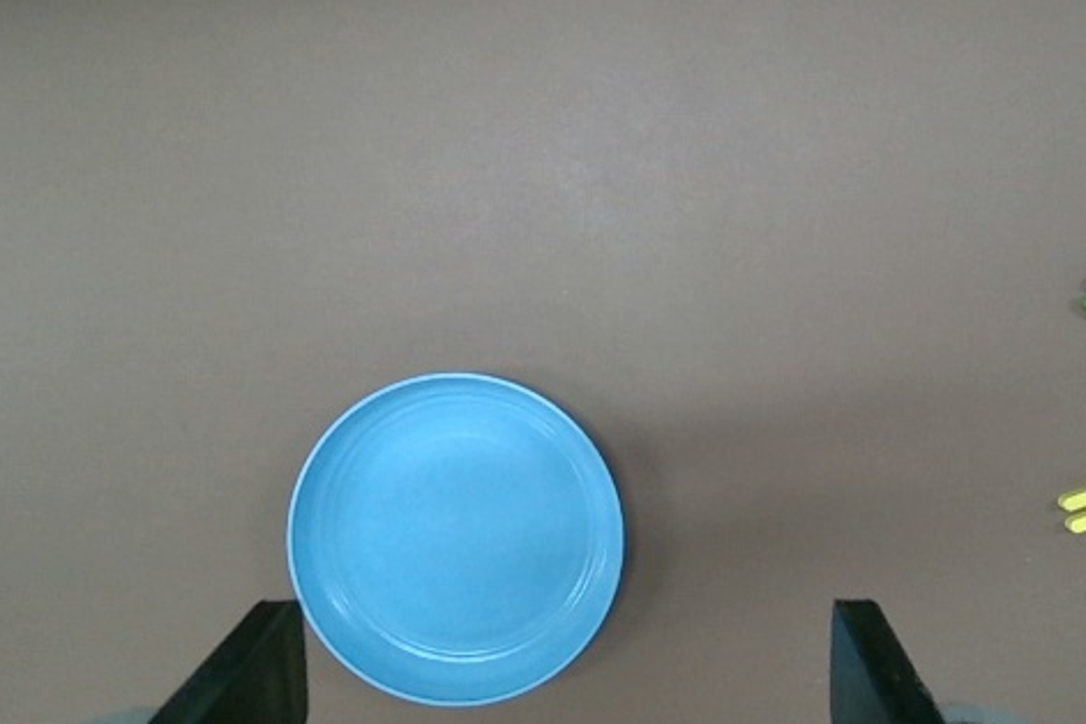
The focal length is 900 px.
<question>Edge to edge, how wide is the blue plate at pixel (453, 524) in inches?</question>
<answer>7.7</answer>
